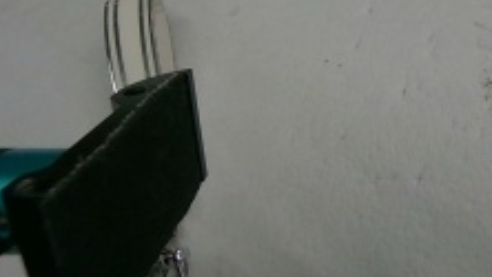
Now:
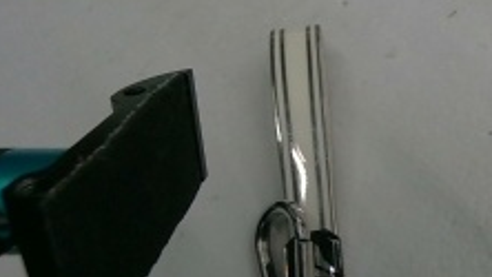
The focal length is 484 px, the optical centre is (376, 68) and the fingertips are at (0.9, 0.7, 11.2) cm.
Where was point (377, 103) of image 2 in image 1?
[221, 54]
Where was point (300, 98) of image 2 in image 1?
[132, 51]
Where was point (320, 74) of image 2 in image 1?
[152, 30]
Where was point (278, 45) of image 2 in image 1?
[111, 12]
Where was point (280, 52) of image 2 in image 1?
[113, 17]
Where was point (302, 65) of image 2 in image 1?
[134, 24]
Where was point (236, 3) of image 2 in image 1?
out of view
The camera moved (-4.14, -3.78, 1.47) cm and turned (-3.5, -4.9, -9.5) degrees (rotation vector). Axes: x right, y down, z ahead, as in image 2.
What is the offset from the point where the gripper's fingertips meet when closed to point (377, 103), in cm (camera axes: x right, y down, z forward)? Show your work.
In image 1: (221, 54)
Lens distortion: small
With the camera's turn undone = (221, 54) rotated by (3.5, 4.9, 9.5) degrees = (271, 3)
Shift in x = 271 - 377 = -106 px
Pixels from centre = 271 - 376 = -105 px
Depth = (focal length · move right - pixels from centre · move ahead) / shift = (484 · (-4.14) - (-105) · 1.47) / (-106) = (-2003.76 - (-154.35)) / (-106) = -1849.41 / (-106) = 17.4 cm
Right of the camera = (x - centre x) · depth / focal length = (377 - 376) · 17.4 / 484 = 0.0 cm
Down from the camera = (y - centre y) · depth / focal length = (103 - 68) · 17.4 / 484 = 1.3 cm
Offset = (right, down, depth) - fingertips = (0.0, 1.3, 17.4) - (0.9, 0.7, 11.2) = (-0.9, 0.6, 6.2) cm
Between the fingers? no
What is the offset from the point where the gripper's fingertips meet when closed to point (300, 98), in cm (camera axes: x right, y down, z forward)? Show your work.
In image 1: (132, 51)
Lens distortion: small
With the camera's turn undone = (132, 51) rotated by (3.5, 4.9, 9.5) degrees = (189, -13)
Shift in x = 189 - 300 = -111 px
Pixels from centre = 189 - 376 = -187 px
Depth = (focal length · move right - pixels from centre · move ahead) / shift = (484 · (-4.14) - (-187) · 1.47) / (-111) = (-2003.76 - (-274.89)) / (-111) = -1728.87 / (-111) = 15.6 cm
Right of the camera = (x - centre x) · depth / focal length = (300 - 376) · 15.6 / 484 = -2.4 cm
Down from the camera = (y - centre y) · depth / focal length = (98 - 68) · 15.6 / 484 = 1.0 cm
Offset = (right, down, depth) - fingertips = (-2.4, 1.0, 15.6) - (0.9, 0.7, 11.2) = (-3.3, 0.3, 4.4) cm
Between the fingers? no
